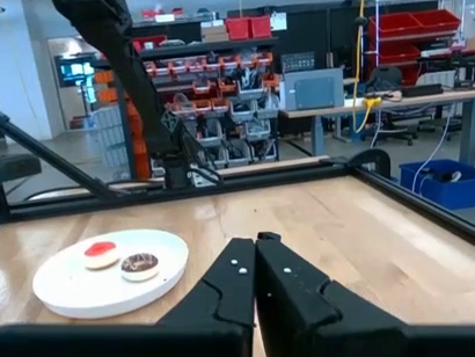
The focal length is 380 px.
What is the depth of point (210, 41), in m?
2.044
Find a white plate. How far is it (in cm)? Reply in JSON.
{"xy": [83, 292], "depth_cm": 44.9}
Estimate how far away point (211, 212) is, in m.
0.661
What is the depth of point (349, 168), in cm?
77.3
